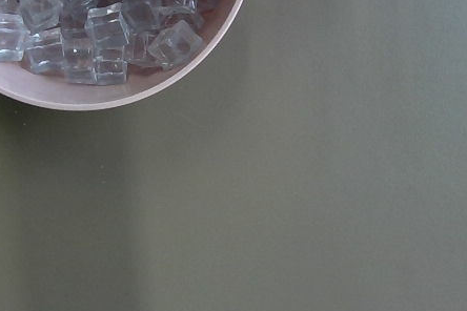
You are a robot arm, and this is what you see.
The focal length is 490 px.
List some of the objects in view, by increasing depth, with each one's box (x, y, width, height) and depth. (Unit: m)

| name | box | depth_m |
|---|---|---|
| clear ice cube | [148, 20, 55, 49] | 0.312 |
| clear ice cube | [85, 3, 44, 45] | 0.318 |
| clear ice cube | [124, 32, 34, 36] | 0.324 |
| clear ice cube | [23, 28, 41, 46] | 0.326 |
| clear ice cube | [95, 47, 32, 38] | 0.329 |
| clear ice cube | [62, 34, 35, 50] | 0.329 |

